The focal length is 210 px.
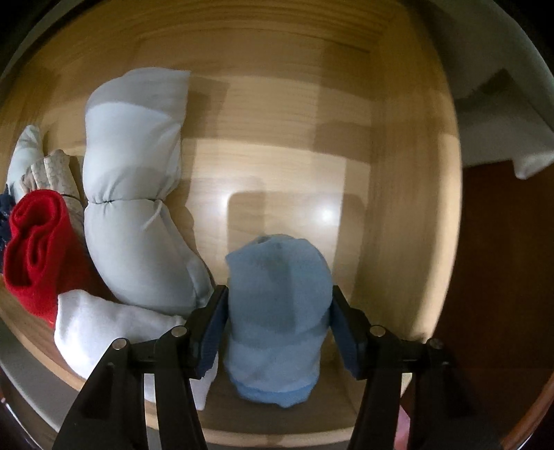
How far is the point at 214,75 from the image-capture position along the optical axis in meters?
0.121

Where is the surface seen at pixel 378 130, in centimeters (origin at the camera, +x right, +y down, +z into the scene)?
(7.4, -7.3, 12.4)

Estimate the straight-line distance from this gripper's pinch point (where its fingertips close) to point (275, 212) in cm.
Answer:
4.9

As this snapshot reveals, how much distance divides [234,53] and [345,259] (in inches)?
6.99

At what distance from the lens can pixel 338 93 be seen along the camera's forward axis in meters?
0.126

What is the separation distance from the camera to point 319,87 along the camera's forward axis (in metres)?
0.125

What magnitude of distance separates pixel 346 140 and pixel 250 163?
6.7cm

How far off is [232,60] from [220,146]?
0.077m

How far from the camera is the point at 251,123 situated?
0.125m

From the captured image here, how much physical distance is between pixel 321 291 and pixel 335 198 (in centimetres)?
6.7

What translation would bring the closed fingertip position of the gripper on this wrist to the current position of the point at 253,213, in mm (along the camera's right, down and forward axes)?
(-13, -49, 2)

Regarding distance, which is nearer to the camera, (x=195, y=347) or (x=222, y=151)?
(x=195, y=347)

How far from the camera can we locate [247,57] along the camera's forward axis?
4.74 inches

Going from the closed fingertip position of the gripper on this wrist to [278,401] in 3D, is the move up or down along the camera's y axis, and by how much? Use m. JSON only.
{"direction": "down", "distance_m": 0.058}

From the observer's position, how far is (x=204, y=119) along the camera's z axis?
0.124 metres

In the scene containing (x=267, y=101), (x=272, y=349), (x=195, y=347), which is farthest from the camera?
(x=267, y=101)

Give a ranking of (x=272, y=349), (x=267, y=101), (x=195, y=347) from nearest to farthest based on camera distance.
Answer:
(x=195, y=347)
(x=272, y=349)
(x=267, y=101)

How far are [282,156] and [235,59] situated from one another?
0.091 metres

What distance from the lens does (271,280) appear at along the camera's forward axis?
0.294 feet

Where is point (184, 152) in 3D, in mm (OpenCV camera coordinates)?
(-59, -54, 125)

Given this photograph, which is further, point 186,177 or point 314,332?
point 186,177

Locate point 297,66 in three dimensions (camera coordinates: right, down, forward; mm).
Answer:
(19, -125, 123)

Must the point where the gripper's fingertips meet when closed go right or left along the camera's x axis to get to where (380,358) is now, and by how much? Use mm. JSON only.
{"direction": "right", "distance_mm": 34}

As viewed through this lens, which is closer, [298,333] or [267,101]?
[298,333]

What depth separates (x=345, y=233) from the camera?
0.450ft

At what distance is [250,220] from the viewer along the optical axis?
0.132 metres

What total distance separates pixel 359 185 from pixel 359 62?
113 millimetres
